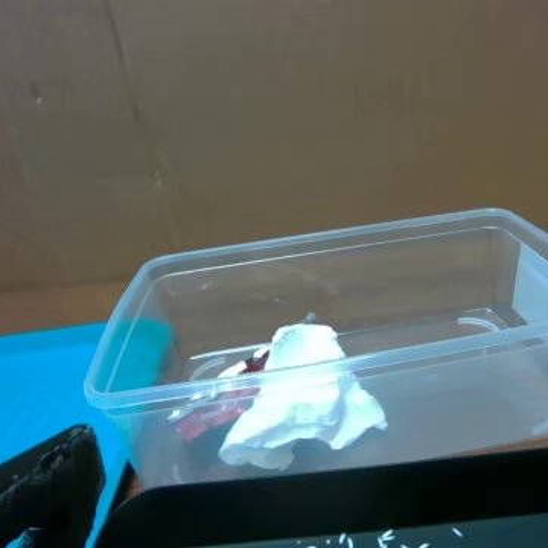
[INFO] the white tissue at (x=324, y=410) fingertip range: 20cm
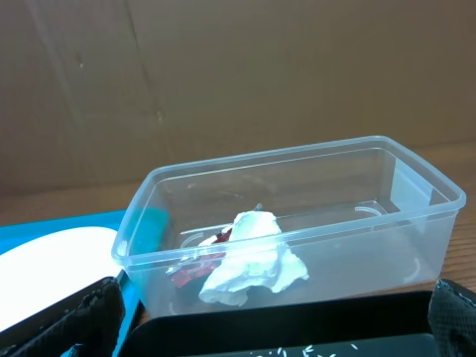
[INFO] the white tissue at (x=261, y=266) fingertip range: 20cm
